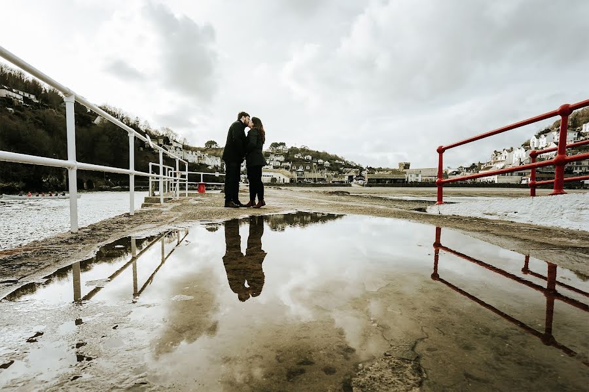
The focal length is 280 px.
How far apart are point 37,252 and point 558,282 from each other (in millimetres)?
3051

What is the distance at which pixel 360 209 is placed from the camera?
5.08 m

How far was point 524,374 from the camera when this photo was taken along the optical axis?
74 centimetres

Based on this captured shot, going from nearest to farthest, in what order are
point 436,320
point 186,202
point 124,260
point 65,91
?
1. point 436,320
2. point 124,260
3. point 65,91
4. point 186,202

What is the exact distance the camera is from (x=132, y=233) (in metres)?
2.63

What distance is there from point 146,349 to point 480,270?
1.74 m

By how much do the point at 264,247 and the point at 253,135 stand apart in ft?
11.9

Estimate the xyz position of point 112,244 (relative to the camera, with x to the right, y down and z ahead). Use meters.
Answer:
(-1.40, 0.37, 2.16)

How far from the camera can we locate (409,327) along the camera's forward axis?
994mm

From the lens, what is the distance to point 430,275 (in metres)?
1.56

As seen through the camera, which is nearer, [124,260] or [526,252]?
[124,260]

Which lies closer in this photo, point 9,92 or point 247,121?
point 247,121

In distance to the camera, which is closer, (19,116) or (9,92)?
(19,116)

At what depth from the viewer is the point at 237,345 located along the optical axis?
86 cm

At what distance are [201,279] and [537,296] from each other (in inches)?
62.2

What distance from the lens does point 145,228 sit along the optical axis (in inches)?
114

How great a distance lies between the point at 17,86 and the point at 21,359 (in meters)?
58.2

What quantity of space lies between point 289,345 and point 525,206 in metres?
4.22

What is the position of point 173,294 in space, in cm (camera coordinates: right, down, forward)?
(-54, 44, 126)

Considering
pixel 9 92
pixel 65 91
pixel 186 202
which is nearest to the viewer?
pixel 65 91

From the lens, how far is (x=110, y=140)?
1559 inches

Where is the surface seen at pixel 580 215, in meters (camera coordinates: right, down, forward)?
(3.11, 0.21, 3.06)

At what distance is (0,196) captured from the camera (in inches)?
493
